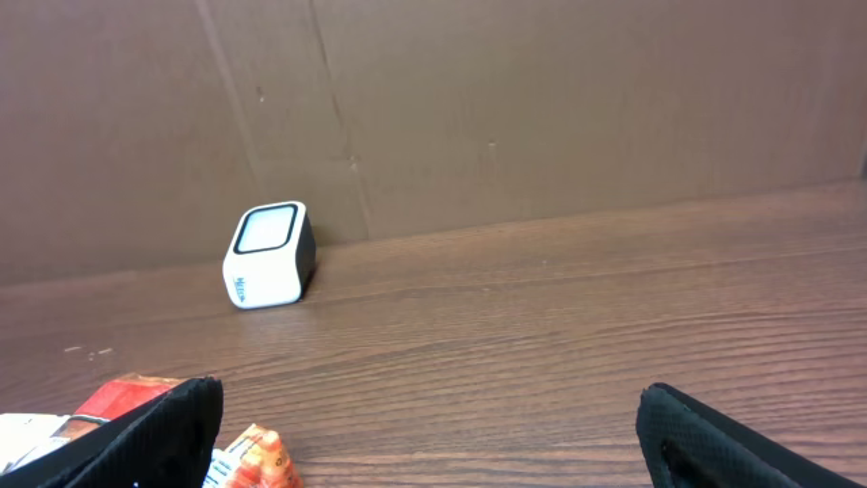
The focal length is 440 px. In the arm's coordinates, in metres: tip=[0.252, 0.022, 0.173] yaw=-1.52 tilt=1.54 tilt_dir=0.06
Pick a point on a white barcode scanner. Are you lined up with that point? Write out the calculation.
White barcode scanner: pixel (268, 262)
Spot straight below the gripper: below the image
Gap right in the image ≈ -0.214 m
Gap up in the image ≈ 0.371 m
Image right, in the arm's axes = (cos(yaw), sin(yaw)) = (cos(-1.52), sin(-1.52)) = (0.051, -0.999)
Image up, in the arm's axes = (-sin(yaw), cos(yaw)) = (0.999, 0.051)
Move = gap right · image right + gap up · image up = -0.214 · (0.051, -0.999) + 0.371 · (0.999, 0.051) = (0.360, 0.233) m
Target = tip + move = (0.252, 0.022) + (0.360, 0.233) = (0.612, 0.255) m
Length of the move = √(0.360² + 0.233²) = 0.429 m
Lined up (within 0.02 m)? 0.429 ≥ 0.02, so no
